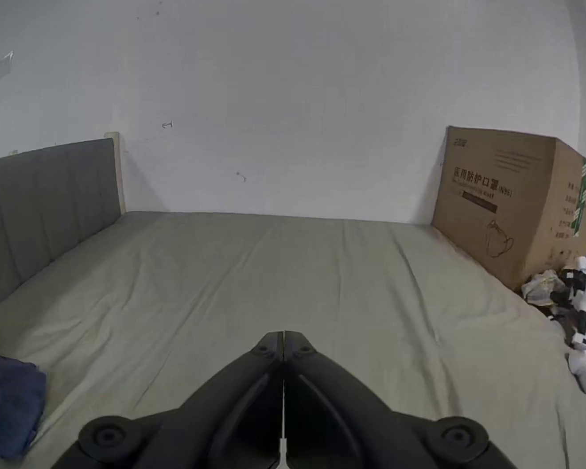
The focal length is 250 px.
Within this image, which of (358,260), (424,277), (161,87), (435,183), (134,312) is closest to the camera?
(134,312)

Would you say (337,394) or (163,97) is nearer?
(337,394)

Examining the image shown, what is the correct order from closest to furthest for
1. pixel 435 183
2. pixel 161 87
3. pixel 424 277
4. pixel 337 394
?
pixel 337 394 → pixel 424 277 → pixel 161 87 → pixel 435 183

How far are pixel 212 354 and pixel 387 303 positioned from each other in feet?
1.28

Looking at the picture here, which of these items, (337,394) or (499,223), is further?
(499,223)

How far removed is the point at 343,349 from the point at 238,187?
2.673 feet

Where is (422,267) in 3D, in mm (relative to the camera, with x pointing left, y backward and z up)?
(-399, -709, -103)

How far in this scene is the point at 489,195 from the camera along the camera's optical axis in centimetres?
73.8

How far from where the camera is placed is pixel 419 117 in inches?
37.45

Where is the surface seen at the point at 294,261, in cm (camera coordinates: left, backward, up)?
(-0.5, -70.1, -7.7)

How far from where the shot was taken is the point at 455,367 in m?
0.35

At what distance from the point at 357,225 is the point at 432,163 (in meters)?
0.48

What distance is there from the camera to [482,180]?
2.542ft

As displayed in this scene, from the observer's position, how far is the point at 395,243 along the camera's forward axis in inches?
34.58

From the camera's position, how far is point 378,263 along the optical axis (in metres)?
0.72

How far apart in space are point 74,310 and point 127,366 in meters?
0.23

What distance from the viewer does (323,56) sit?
2.773ft

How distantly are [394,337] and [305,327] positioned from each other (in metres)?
0.18

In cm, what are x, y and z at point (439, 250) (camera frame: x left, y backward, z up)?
(-55.0, -84.5, -5.9)

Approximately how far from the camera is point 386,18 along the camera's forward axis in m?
0.77

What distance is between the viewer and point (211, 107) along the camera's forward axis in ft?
2.97

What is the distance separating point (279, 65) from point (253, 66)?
0.10 meters

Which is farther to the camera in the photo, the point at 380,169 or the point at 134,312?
the point at 380,169
